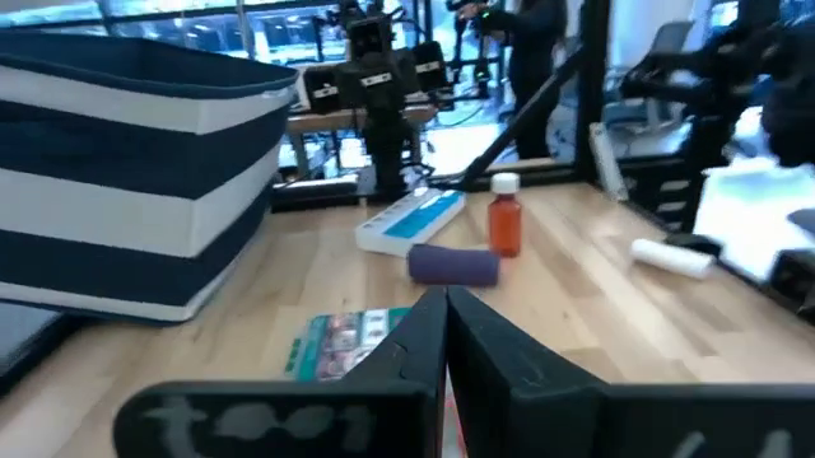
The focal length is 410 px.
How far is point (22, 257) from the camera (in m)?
0.378
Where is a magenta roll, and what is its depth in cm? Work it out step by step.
Location: (439, 266)
Edge pixels: (407, 264), (498, 266)
Apparent span = √((498 - 407)² + (266 - 264)²) = 91 px
Real span ≈ 10.6 cm
Depth = focal length · real span / apparent span = 410 · 10.6 / 91 = 47.8 cm
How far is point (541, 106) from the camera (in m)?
0.762
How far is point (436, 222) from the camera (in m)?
0.620
